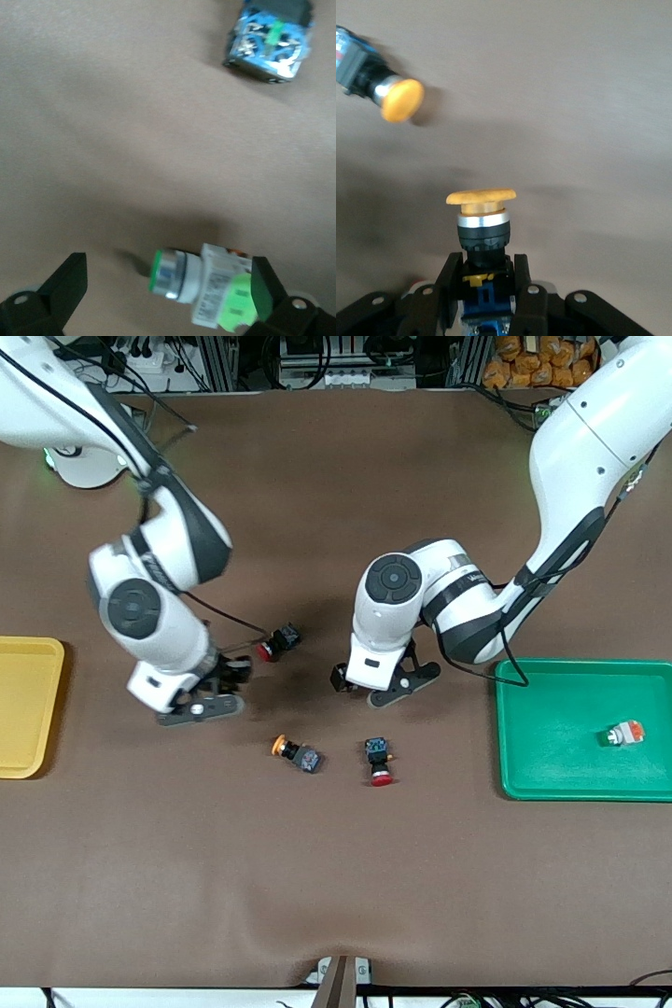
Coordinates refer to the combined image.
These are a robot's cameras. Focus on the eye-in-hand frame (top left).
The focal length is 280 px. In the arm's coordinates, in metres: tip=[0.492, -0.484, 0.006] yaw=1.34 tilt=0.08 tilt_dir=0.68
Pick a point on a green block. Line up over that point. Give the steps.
Green block: at (240, 302)
Going straight down, the gripper lands at: (169, 271)
Offset right in the image ≈ 0.038 m
Offset up in the image ≈ -0.012 m
Image right, in the arm's axes = (cos(yaw), sin(yaw)) = (cos(1.34), sin(1.34)) = (0.229, 0.973)
Image up, in the arm's axes = (-sin(yaw), cos(yaw)) = (-0.973, 0.229)
Move = offset right · image right + offset up · image up = 0.038 · (0.229, 0.973) + (-0.012) · (-0.973, 0.229) = (0.020, 0.034) m
New position = tip + move = (0.492, -0.484) + (0.020, 0.034) = (0.512, -0.450) m
Distance to move = √(0.020² + 0.034²) = 0.039 m
Lined up to begin with (within 0.02 m)? 0.039 ≥ 0.02, so no
